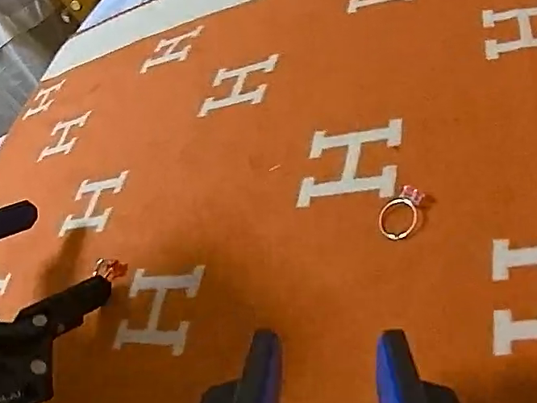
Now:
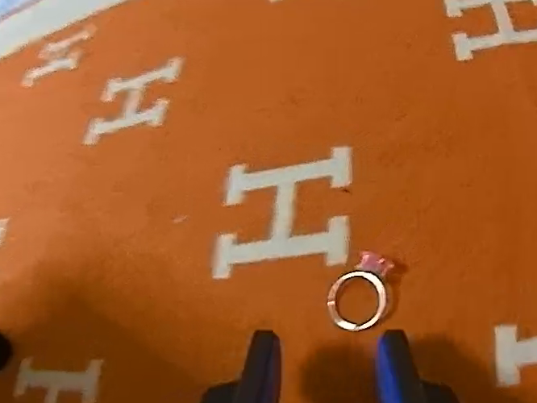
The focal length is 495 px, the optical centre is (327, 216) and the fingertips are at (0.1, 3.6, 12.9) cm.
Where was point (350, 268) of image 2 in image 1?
[396, 197]
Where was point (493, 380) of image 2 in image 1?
[489, 276]
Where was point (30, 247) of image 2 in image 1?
[148, 190]
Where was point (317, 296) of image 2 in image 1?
[370, 217]
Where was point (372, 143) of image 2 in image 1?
[418, 116]
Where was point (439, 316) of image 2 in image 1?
[453, 232]
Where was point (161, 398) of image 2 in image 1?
[249, 290]
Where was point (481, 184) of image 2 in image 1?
[494, 145]
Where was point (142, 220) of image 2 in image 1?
[244, 169]
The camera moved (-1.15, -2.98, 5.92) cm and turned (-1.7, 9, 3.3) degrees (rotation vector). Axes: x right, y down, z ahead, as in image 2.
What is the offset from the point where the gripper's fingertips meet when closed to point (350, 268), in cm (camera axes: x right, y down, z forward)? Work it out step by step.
Same point in image 1: (396, 197)
Lens distortion: small
With the camera's turn undone = (396, 197) rotated by (1.7, -9, -3.3) degrees = (316, 181)
Parallax in y = 181 - 268 = -87 px
Pixels from centre = 181 - 216 = -35 px
Depth = (focal length * move down - pixels from centre * move ahead) / parallax = (495 * (-2.98) - (-35) * 5.92) / (-87) = (-1475.1 - (-207.2)) / (-87) = -1267.9 / (-87) = 14.6 cm
Right of the camera = (x - centre x) * depth / focal length = (350 - 327) * 14.6 / 495 = 0.7 cm
Down from the camera = (y - centre y) * depth / focal length = (268 - 216) * 14.6 / 495 = 1.5 cm
From the fingertips = (right, down, depth) - fingertips = (0.7, 1.5, 14.6) - (0.1, 3.6, 12.9) = (0.6, -2.1, 1.7) cm
Between the fingers? no
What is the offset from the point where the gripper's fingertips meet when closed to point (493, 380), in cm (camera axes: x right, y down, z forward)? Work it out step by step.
Same point in image 1: (489, 276)
Lens distortion: too large to triangulate
Estimated depth: about 12.0 cm
Right of the camera: about 4.4 cm
Down from the camera: about 4.3 cm
From the fingertips = (right, down, depth) - fingertips = (4.4, 4.3, 12.0) - (0.1, 3.6, 12.9) = (4.3, 0.7, -0.9) cm
Between the fingers? maybe
